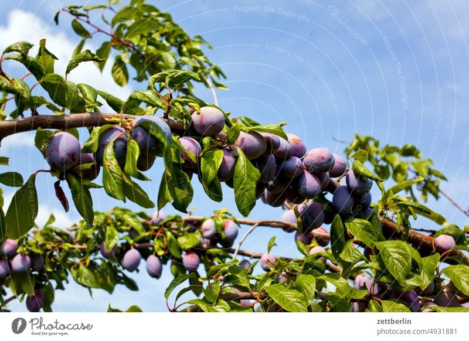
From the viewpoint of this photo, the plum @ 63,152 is 0.616 meters away.
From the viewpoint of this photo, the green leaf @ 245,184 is 0.654 meters away.
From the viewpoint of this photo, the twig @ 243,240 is 0.966 meters away.
